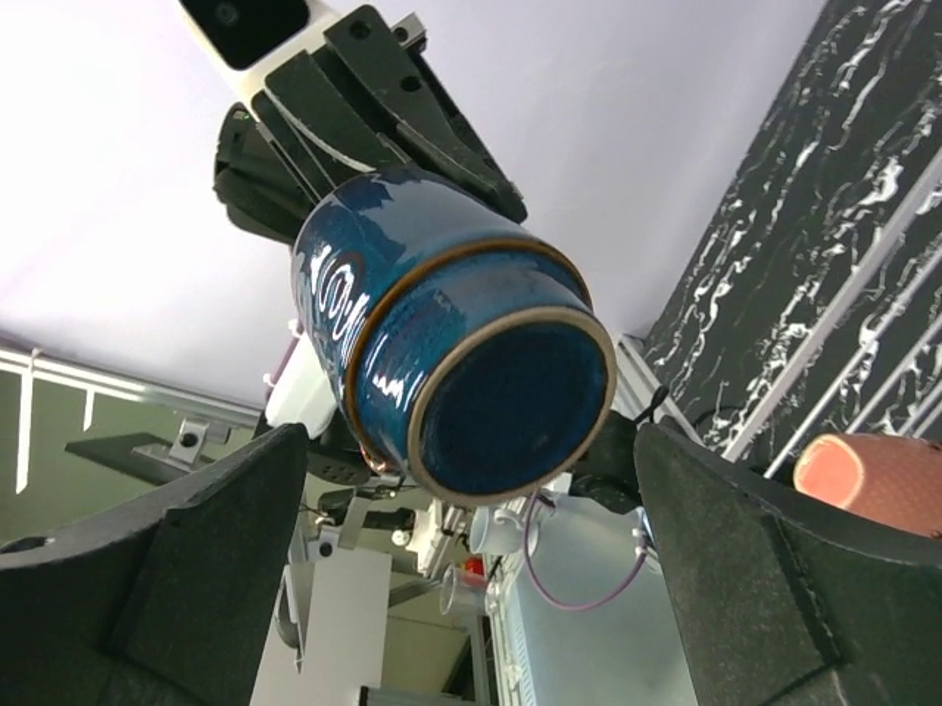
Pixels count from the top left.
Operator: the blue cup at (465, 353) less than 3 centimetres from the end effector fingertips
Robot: nope
